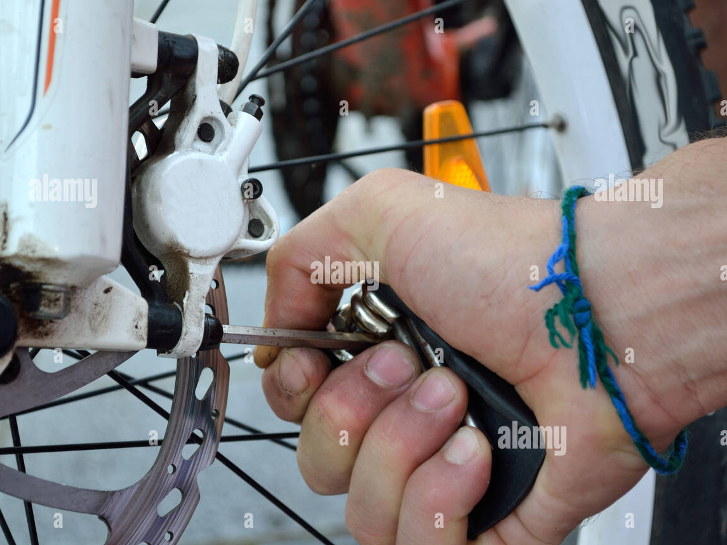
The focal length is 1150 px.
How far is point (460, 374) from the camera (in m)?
0.356
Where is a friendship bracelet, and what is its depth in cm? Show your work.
Location: (593, 337)
Opposite edges: (564, 193), (660, 472)
Size in pixels = √((660 − 564)² + (472 − 193)²) = 295 px
True size ≈ 8.4 cm
Depth = focal length × true size / size in pixels = 1150 × 8.4 / 295 = 32.7 cm
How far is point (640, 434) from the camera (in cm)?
33.2
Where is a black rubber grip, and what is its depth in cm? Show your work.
Location: (490, 420)
Opposite edges: (388, 286), (520, 502)
Size in pixels = √((520 − 388)² + (502 − 286)²) = 253 px
True size ≈ 7.7 cm
Depth = focal length × true size / size in pixels = 1150 × 7.7 / 253 = 35.0 cm
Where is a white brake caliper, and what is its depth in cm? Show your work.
Location: (202, 195)
Opposite edges: (187, 353), (212, 41)
Size in pixels = √((212 − 187)² + (353 − 41)²) = 313 px
True size ≈ 8.6 cm
Depth = focal length × true size / size in pixels = 1150 × 8.6 / 313 = 31.6 cm
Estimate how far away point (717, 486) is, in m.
0.466
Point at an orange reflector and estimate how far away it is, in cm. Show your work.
Location: (453, 151)
Opposite edges: (435, 103), (468, 187)
Size in pixels = √((468 − 435)² + (187 − 103)²) = 90 px
True size ≈ 3.9 cm
Depth = focal length × true size / size in pixels = 1150 × 3.9 / 90 = 49.8 cm
